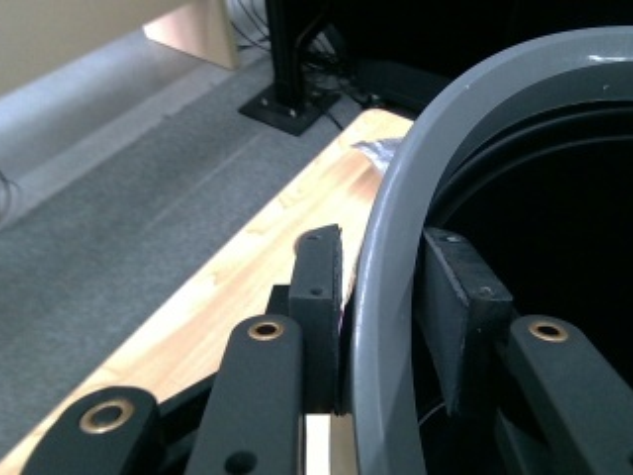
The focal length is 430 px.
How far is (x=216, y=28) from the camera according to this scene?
1.843 meters

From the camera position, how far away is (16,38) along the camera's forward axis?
1276mm

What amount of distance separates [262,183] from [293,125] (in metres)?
0.301

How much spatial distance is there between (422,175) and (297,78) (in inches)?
64.15

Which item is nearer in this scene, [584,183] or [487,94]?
[487,94]

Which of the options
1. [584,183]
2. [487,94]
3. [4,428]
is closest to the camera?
[487,94]

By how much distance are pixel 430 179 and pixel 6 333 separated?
1.402 m

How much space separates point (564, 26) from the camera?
1034 mm

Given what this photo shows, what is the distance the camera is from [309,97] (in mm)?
1726

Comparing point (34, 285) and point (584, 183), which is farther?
point (34, 285)

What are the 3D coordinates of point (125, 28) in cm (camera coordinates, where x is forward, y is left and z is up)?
(151.8, 65.8, 72.3)

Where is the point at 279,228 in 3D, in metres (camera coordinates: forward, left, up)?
(0.484, 0.040, 0.010)

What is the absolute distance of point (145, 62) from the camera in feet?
6.633

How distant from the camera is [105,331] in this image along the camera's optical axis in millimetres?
1163

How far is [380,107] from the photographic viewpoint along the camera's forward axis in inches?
64.78

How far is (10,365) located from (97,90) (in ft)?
4.075

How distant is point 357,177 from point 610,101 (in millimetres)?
375

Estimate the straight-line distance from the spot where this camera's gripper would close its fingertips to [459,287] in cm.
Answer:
4.0

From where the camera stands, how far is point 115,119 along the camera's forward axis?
1.754 metres

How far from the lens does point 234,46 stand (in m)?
1.917

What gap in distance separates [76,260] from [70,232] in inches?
4.94

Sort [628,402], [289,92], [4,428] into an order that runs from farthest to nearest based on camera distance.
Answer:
[289,92] > [4,428] > [628,402]

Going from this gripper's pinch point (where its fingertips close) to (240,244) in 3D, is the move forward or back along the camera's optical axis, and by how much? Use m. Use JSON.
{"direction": "forward", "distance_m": 0.362}

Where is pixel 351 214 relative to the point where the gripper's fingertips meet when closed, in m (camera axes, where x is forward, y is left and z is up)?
(0.378, -0.024, 0.033)

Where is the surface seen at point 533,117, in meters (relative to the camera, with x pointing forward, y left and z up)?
(0.154, -0.080, 0.044)

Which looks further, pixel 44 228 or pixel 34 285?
pixel 44 228

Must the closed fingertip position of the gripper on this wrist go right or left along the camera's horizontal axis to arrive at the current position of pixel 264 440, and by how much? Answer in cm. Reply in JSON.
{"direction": "left", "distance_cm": 2.2}
